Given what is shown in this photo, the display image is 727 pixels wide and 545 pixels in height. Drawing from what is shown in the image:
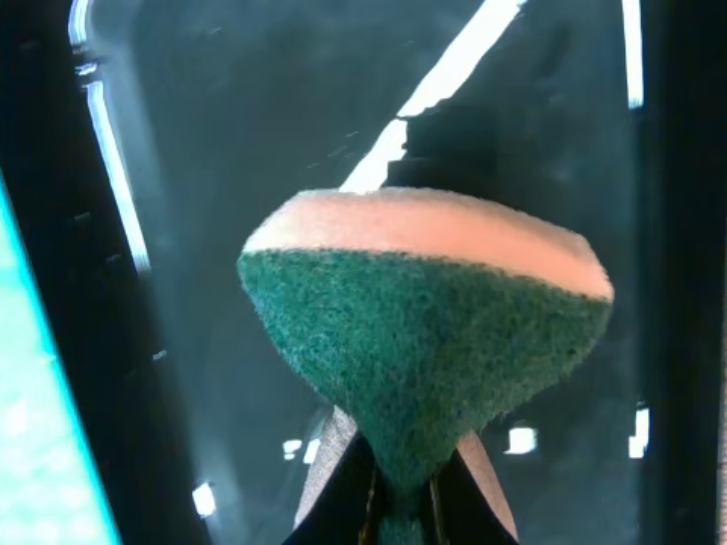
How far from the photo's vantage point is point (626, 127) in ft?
0.470

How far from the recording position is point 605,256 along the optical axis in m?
0.154

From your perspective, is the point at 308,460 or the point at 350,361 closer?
the point at 350,361

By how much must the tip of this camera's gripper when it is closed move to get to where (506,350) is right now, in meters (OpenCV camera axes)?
(0.015, -0.023, -0.022)

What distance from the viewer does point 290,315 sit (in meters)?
0.080

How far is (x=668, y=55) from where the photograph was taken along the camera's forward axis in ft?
0.418

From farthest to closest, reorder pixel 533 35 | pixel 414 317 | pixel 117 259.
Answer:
pixel 117 259, pixel 533 35, pixel 414 317

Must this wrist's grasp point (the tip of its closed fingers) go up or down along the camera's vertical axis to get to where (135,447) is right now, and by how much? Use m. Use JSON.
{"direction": "down", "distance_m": 0.026}

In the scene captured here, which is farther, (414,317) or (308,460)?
(308,460)

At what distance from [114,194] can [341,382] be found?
134mm

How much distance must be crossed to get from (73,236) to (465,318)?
137mm

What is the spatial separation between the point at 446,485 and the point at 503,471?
0.128 meters

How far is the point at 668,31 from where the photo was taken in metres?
0.126

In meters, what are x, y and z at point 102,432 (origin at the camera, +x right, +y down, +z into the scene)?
(-0.083, 0.051, 0.163)

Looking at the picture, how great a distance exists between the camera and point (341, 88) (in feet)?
0.508

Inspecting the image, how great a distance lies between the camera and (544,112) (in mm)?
147

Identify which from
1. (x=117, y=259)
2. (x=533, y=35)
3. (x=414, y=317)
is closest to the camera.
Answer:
(x=414, y=317)

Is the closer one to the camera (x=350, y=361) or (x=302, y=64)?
(x=350, y=361)

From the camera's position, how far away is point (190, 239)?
0.579 feet

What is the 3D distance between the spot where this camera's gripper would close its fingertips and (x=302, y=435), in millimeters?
105

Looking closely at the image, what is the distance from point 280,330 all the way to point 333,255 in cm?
1.7

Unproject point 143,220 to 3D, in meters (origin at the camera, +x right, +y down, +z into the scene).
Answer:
(-0.076, -0.018, 0.177)

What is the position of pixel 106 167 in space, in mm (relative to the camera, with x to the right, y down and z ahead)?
(-86, -36, 172)

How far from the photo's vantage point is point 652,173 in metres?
0.142

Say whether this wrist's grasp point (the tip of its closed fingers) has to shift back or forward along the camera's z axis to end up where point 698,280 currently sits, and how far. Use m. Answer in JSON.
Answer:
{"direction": "forward", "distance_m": 0.033}

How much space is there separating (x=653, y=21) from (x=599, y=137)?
34 millimetres
